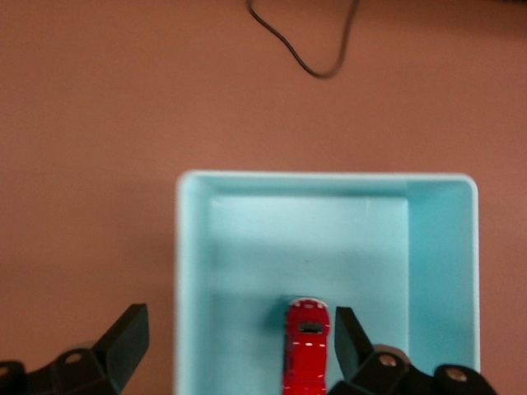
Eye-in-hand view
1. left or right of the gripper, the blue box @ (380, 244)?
Right, judging by the image.
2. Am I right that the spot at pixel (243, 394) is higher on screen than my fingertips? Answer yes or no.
No.
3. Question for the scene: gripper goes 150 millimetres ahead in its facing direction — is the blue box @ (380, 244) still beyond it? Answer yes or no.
Yes.
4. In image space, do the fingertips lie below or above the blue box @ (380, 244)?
The fingertips appear below the blue box @ (380, 244) in the 2D image.
